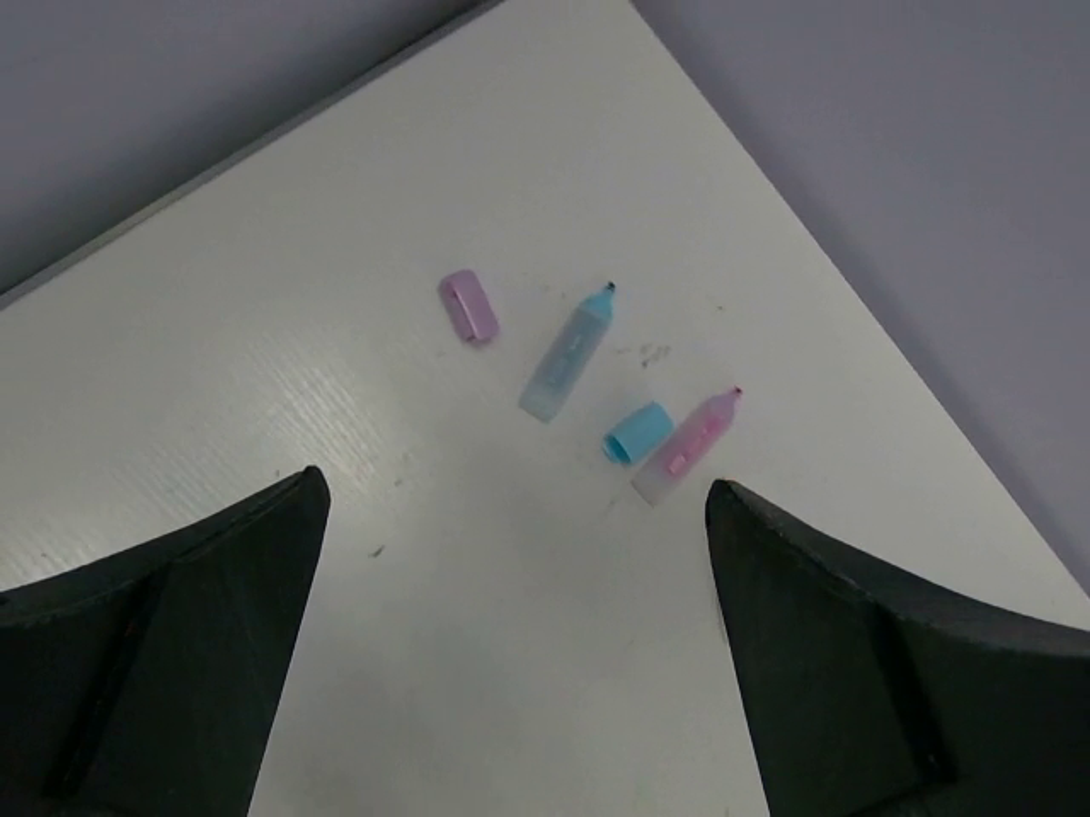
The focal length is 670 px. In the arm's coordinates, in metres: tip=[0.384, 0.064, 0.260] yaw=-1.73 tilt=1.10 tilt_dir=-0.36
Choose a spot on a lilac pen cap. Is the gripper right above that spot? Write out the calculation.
Lilac pen cap: at (464, 297)
Spot straight below the gripper: (379, 517)
Error right in the picture: about 0.040 m
Error up in the picture: about 0.130 m
Picture right, in the arm's axes = (cos(yaw), sin(yaw)) = (cos(-1.73), sin(-1.73)) = (-0.159, -0.987)
Picture up, in the arm's axes = (-sin(yaw), cos(yaw)) = (0.987, -0.159)
Move = error right * picture right + error up * picture up = 0.040 * (-0.159, -0.987) + 0.130 * (0.987, -0.159) = (0.122, -0.060) m
Target = tip + move = (0.384, 0.064) + (0.122, -0.060) = (0.506, 0.004) m
Length of the move = sqrt(0.122^2 + (-0.060)^2) = 0.136 m
Lined up (within 0.02 m)? 0.136 >= 0.02, so no
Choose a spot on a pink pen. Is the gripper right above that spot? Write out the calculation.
Pink pen: at (694, 438)
Spot straight below the gripper: (379, 517)
Error right in the picture: about 0.196 m
Error up in the picture: about 0.055 m
Picture right, in the arm's axes = (cos(yaw), sin(yaw)) = (cos(-1.73), sin(-1.73)) = (-0.159, -0.987)
Picture up, in the arm's axes = (-sin(yaw), cos(yaw)) = (0.987, -0.159)
Move = error right * picture right + error up * picture up = 0.196 * (-0.159, -0.987) + 0.055 * (0.987, -0.159) = (0.023, -0.202) m
Target = tip + move = (0.384, 0.064) + (0.023, -0.202) = (0.407, -0.138) m
Length of the move = sqrt(0.023^2 + (-0.202)^2) = 0.203 m
Lined up (within 0.02 m)? 0.203 >= 0.02, so no
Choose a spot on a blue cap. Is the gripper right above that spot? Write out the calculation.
Blue cap: at (637, 434)
Spot straight below the gripper: (379, 517)
Error right in the picture: about 0.154 m
Error up in the picture: about 0.054 m
Picture right, in the arm's axes = (cos(yaw), sin(yaw)) = (cos(-1.73), sin(-1.73)) = (-0.159, -0.987)
Picture up, in the arm's axes = (-sin(yaw), cos(yaw)) = (0.987, -0.159)
Move = error right * picture right + error up * picture up = 0.154 * (-0.159, -0.987) + 0.054 * (0.987, -0.159) = (0.029, -0.161) m
Target = tip + move = (0.384, 0.064) + (0.029, -0.161) = (0.413, -0.097) m
Length of the move = sqrt(0.029^2 + (-0.161)^2) = 0.164 m
Lined up (within 0.02 m)? 0.164 >= 0.02, so no
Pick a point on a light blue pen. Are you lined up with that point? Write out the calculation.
Light blue pen: at (554, 378)
Spot straight below the gripper: (379, 517)
Error right in the picture: about 0.103 m
Error up in the picture: about 0.088 m
Picture right, in the arm's axes = (cos(yaw), sin(yaw)) = (cos(-1.73), sin(-1.73)) = (-0.159, -0.987)
Picture up, in the arm's axes = (-sin(yaw), cos(yaw)) = (0.987, -0.159)
Move = error right * picture right + error up * picture up = 0.103 * (-0.159, -0.987) + 0.088 * (0.987, -0.159) = (0.070, -0.116) m
Target = tip + move = (0.384, 0.064) + (0.070, -0.116) = (0.454, -0.052) m
Length of the move = sqrt(0.070^2 + (-0.116)^2) = 0.135 m
Lined up (within 0.02 m)? 0.135 >= 0.02, so no
